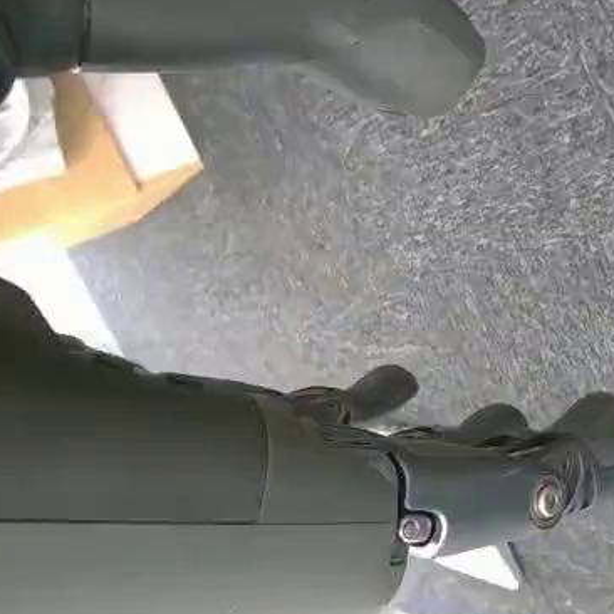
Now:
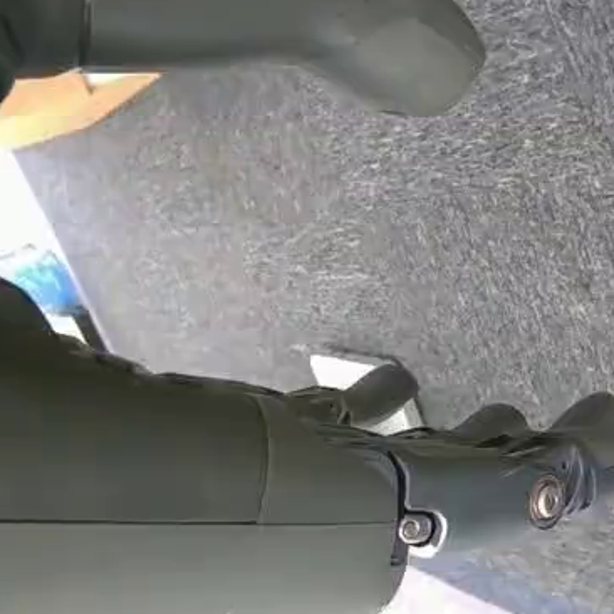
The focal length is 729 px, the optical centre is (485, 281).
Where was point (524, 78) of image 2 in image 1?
[565, 138]
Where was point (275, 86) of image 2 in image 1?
[316, 166]
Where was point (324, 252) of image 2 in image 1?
[373, 326]
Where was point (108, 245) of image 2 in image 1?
[159, 334]
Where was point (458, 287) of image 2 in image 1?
[512, 352]
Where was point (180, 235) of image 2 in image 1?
[229, 319]
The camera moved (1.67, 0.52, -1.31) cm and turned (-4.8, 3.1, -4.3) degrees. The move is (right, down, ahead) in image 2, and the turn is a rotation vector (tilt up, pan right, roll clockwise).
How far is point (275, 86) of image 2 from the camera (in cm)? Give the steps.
Same point in image 1: (316, 166)
Lens distortion: small
Corrected for the turn = (316, 166) rotated by (4.8, -3.1, 4.3) degrees = (282, 86)
Shift in x = 282 - 275 = 7 px, too small to triangulate
Estimated depth ≈ 115.7 cm
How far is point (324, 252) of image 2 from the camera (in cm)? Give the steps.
Same point in image 1: (373, 326)
Lens distortion: small
Corrected for the turn = (373, 326) rotated by (4.8, -3.1, 4.3) degrees = (332, 255)
Shift in x = 332 - 324 = 8 px, too small to triangulate
Estimated depth ≈ 127.9 cm
